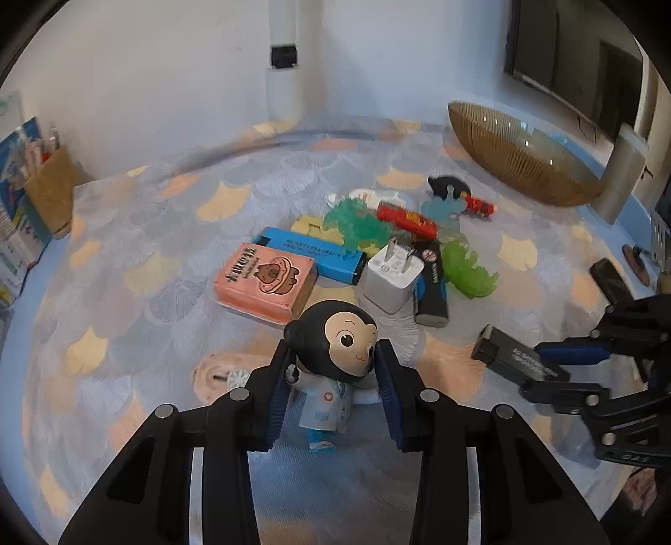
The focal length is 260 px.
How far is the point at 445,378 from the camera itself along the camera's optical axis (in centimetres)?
13.1

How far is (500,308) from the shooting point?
0.523ft

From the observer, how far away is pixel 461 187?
21.1 cm

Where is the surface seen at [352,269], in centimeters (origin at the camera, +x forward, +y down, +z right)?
(16.6, -0.6, 1.2)

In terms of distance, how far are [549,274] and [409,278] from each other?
0.164m

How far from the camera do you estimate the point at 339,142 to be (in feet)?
0.903

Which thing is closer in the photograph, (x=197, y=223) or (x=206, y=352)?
(x=206, y=352)

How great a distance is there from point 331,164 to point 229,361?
0.205 m

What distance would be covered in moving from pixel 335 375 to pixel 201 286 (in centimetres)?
12.2

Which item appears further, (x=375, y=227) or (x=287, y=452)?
(x=375, y=227)

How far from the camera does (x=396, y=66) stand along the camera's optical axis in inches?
11.65

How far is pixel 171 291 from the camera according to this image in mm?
164

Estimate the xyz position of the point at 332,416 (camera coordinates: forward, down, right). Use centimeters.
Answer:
(10.0, 5.9, 0.0)

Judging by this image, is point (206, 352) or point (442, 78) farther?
point (442, 78)

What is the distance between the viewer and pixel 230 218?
0.695 feet

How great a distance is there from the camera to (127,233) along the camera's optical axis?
0.208m

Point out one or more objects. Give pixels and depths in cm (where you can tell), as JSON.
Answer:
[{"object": "ribbed brown glass bowl", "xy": [524, 159]}, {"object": "monkey doll", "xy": [336, 356], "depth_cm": 10.1}]

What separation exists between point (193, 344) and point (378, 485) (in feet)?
0.434
